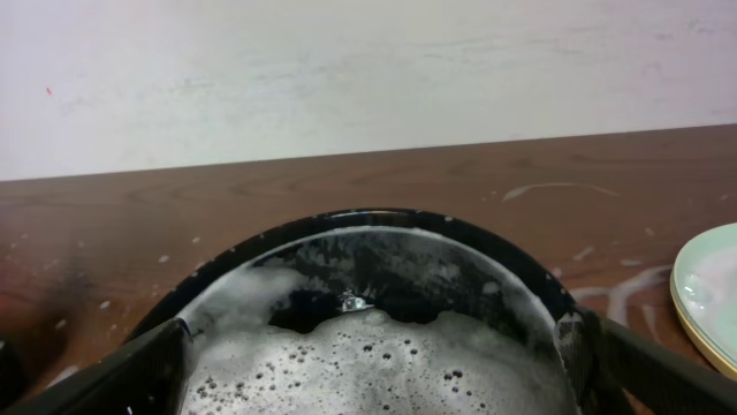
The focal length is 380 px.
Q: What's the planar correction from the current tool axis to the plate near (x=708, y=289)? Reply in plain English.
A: The in-plane displacement from the gripper axis to the plate near (x=708, y=289) amounts to 26.5 cm right and 10.7 cm down.
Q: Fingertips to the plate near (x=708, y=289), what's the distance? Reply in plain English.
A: The separation between the fingertips and the plate near (x=708, y=289) measures 32.9 cm.
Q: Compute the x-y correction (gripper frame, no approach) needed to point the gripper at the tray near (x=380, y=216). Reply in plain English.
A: Aligning the claw with the tray near (x=380, y=216) in the tool frame takes 1.5 cm right and 11.4 cm down.
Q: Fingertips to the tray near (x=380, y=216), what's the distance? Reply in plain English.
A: The separation between the fingertips and the tray near (x=380, y=216) measures 32.7 cm.
